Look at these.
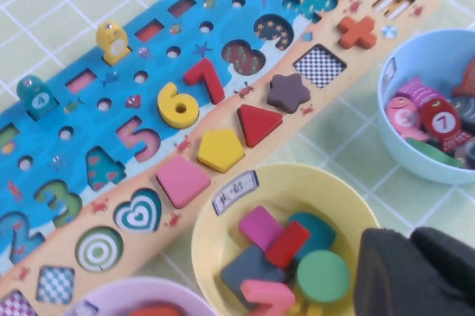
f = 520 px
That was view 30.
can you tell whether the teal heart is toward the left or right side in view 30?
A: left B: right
A
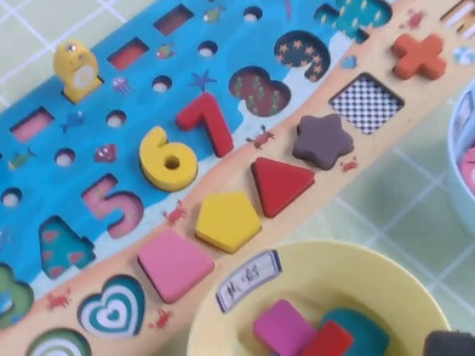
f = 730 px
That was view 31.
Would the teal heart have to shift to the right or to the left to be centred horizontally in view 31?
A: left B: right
B
